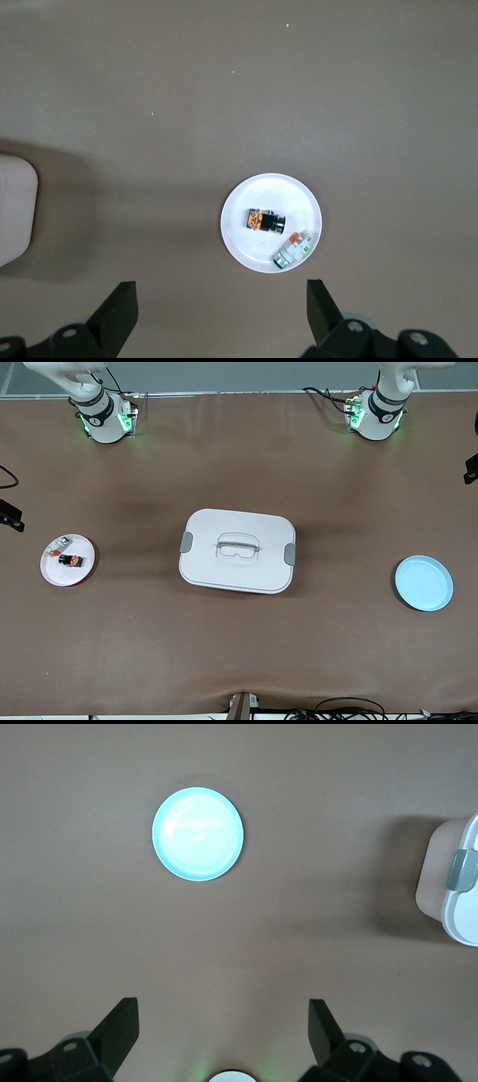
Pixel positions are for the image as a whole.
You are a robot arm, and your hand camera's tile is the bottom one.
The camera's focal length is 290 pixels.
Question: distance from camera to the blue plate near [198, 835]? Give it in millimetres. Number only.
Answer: 593

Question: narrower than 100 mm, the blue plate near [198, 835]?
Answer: No.

